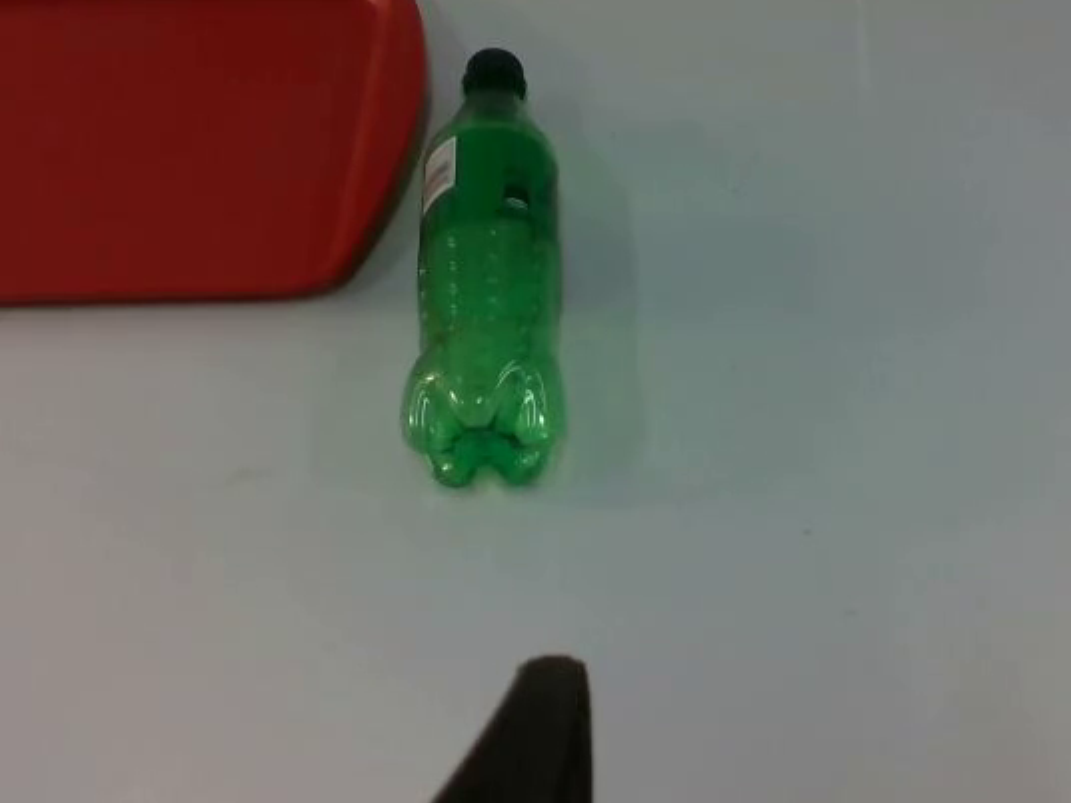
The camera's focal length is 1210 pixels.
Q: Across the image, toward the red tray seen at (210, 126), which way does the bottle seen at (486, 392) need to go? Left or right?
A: left
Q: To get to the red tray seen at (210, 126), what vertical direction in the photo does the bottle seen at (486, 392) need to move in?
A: up
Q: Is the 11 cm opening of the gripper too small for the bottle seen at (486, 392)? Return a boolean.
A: false
